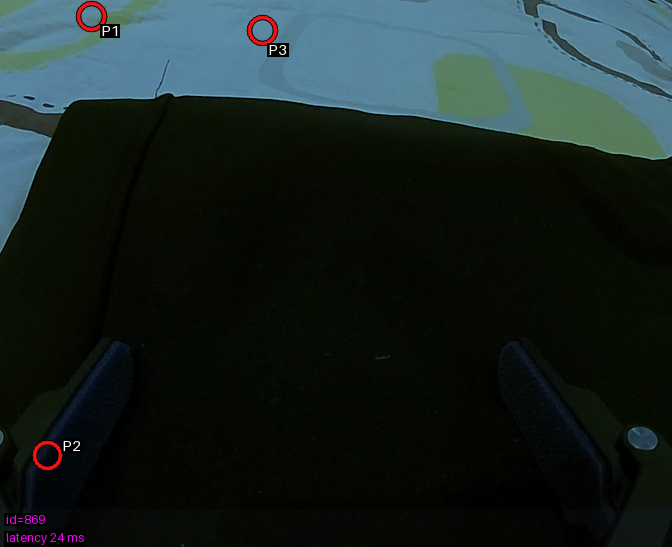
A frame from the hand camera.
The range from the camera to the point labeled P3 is twenty-eight centimetres.
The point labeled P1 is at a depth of twenty-six centimetres.
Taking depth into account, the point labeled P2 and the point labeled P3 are twenty-nine centimetres apart.
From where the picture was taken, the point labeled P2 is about six centimetres away.
